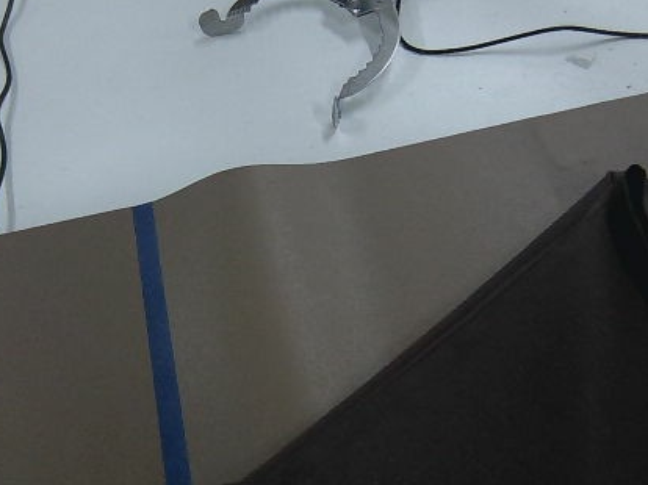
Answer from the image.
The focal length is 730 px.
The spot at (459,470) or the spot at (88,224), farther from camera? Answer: spot at (88,224)
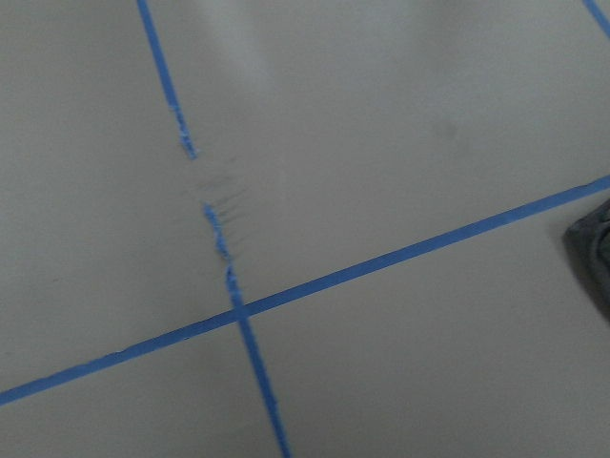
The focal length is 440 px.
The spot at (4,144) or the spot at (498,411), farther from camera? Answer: spot at (4,144)
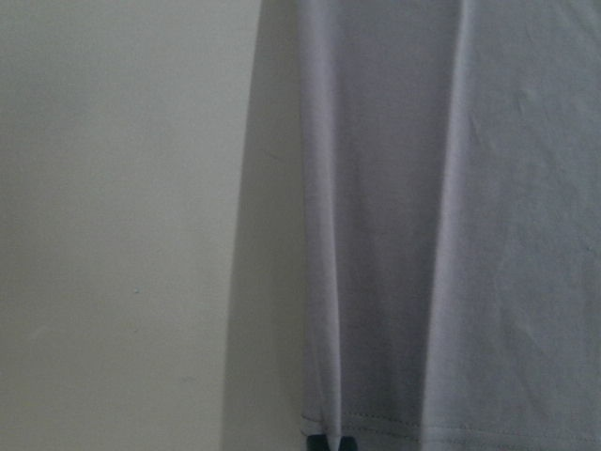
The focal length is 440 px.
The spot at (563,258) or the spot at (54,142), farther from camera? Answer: spot at (563,258)
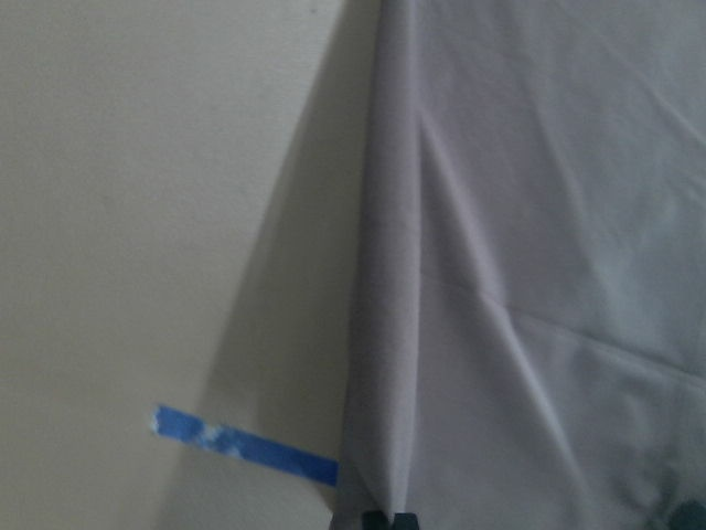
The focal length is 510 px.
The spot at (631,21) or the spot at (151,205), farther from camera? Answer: spot at (631,21)
